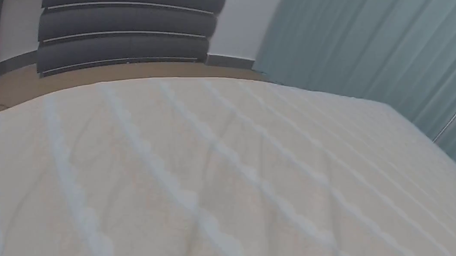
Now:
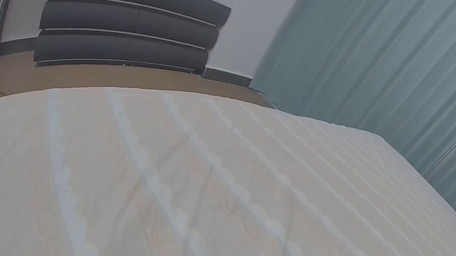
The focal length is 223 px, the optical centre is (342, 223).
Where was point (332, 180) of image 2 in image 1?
[354, 143]
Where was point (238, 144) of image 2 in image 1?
[275, 117]
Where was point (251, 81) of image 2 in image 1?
[254, 63]
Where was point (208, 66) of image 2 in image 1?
[210, 53]
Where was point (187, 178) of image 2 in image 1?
[246, 144]
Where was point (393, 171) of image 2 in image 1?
[404, 136]
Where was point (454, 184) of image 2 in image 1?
out of view
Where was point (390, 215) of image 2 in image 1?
[406, 171]
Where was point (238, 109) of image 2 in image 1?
[265, 89]
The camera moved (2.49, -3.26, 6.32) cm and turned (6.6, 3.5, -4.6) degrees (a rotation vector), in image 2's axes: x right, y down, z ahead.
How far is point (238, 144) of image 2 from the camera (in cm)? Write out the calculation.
In image 1: (275, 117)
Lens distortion: too large to triangulate
Depth by eye ≈ 27.7 cm
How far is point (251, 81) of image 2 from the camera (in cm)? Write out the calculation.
In image 1: (254, 63)
Lens distortion: too large to triangulate
Depth by eye ≈ 168.3 cm
